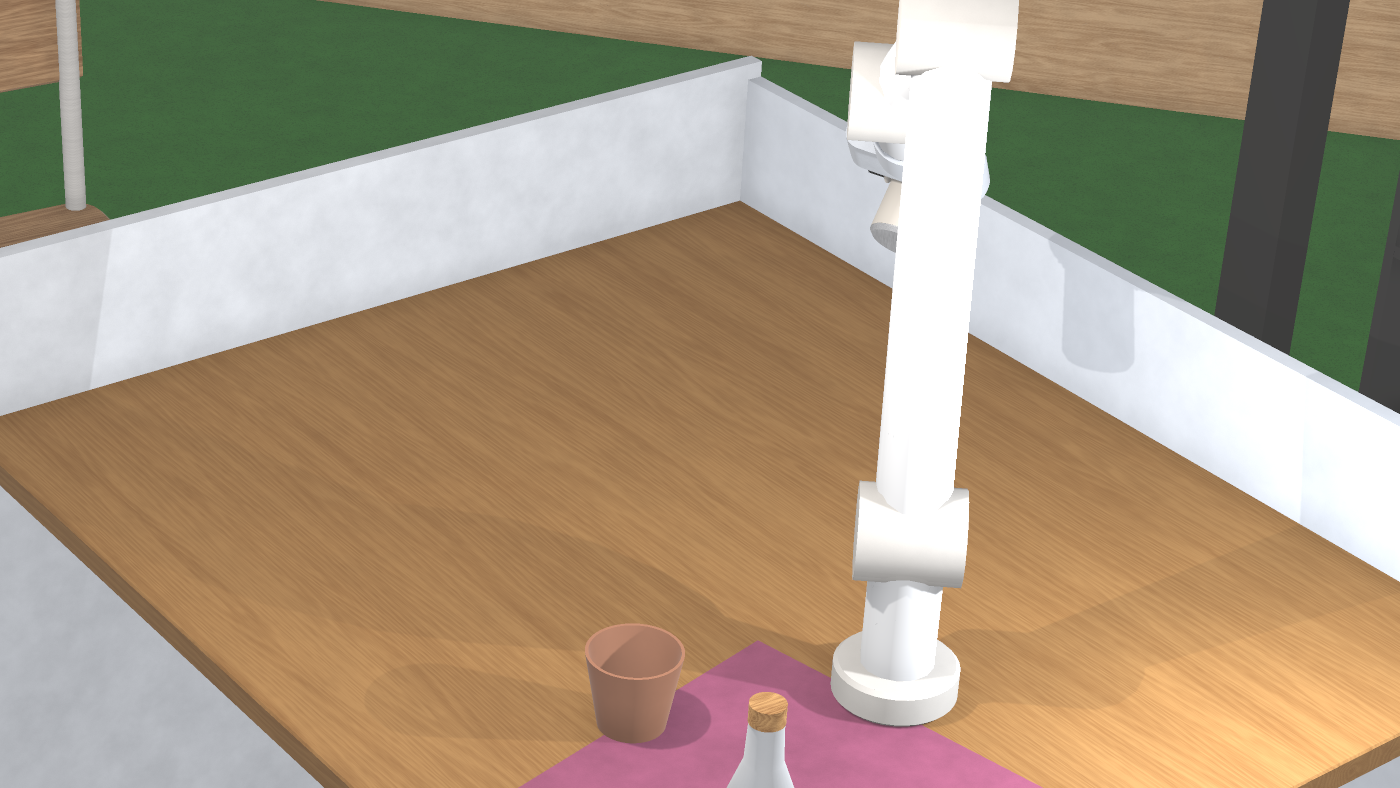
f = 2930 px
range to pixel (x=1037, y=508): 10 feet
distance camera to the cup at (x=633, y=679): 8 feet
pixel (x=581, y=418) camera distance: 10 feet
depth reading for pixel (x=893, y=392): 8 feet
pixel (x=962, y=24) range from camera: 8 feet
